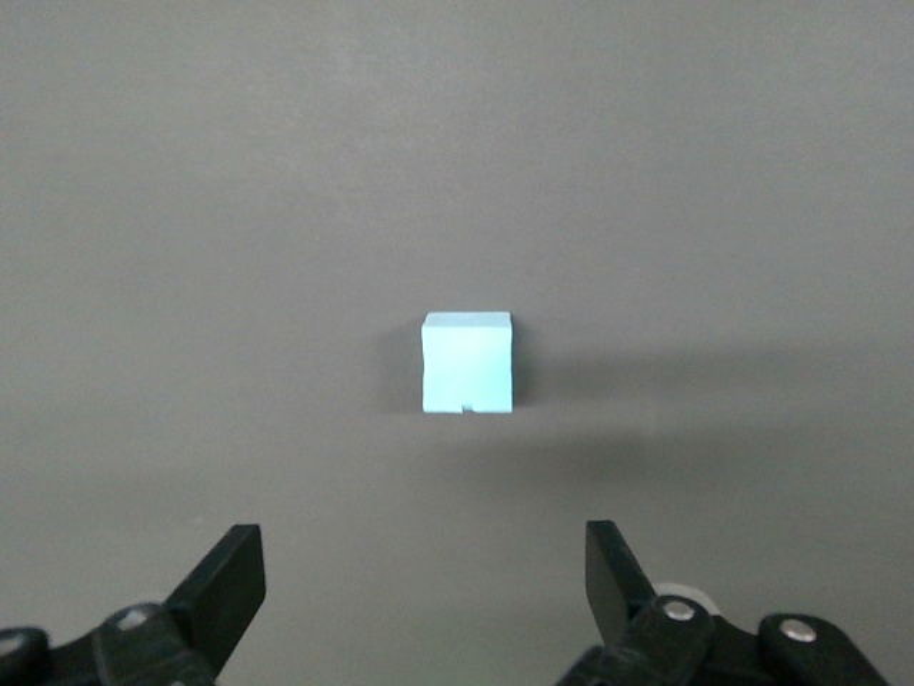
Question: Give me the in-plane correction for aiming the gripper at the block.
Answer: You point straight at the block after moving 12 mm right and 49 mm up.

Question: If the end effector travels 400 mm straight along where it's pointed, does it stop short of the block? (yes/no)
Answer: No.

